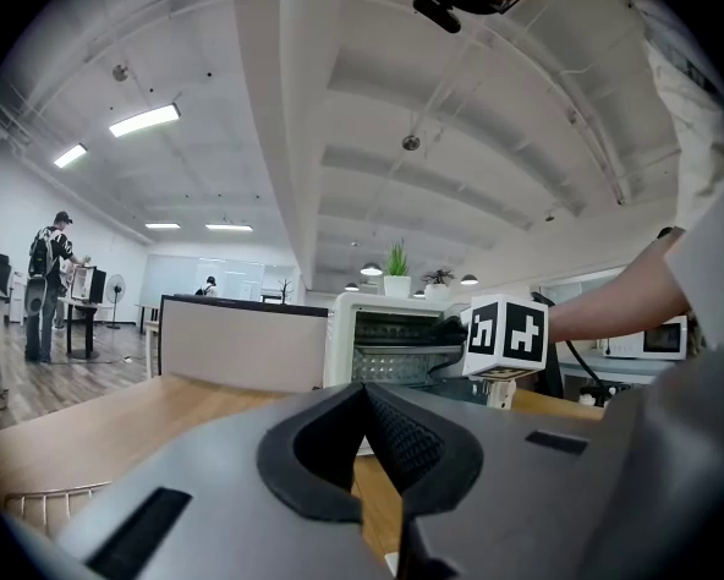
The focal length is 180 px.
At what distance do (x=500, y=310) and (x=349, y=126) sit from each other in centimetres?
322.1

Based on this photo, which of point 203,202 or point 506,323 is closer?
point 506,323

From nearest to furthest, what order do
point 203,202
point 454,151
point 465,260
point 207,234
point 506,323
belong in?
1. point 506,323
2. point 454,151
3. point 203,202
4. point 207,234
5. point 465,260

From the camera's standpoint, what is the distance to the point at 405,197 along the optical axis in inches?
144.35

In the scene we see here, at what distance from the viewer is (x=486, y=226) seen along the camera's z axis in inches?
168.10

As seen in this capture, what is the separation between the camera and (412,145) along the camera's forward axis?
165.3 centimetres

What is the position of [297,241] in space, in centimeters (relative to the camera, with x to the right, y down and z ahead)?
(-102.9, -78.0, 283.6)

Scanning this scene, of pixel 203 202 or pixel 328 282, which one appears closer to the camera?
pixel 203 202

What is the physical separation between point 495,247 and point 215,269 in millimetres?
8020

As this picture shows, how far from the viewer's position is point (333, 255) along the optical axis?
231.86 inches

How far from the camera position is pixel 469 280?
4.791 metres

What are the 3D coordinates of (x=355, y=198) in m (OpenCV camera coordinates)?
(-0.148, -2.027, 3.868)

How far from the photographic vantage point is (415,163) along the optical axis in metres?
2.825

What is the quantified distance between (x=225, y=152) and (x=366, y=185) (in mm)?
2691

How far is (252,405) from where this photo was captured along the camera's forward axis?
0.349 meters

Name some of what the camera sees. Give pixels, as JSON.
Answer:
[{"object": "distant standing person", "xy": [51, 274]}]

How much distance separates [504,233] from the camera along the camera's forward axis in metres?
4.426

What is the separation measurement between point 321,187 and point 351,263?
2.991 m
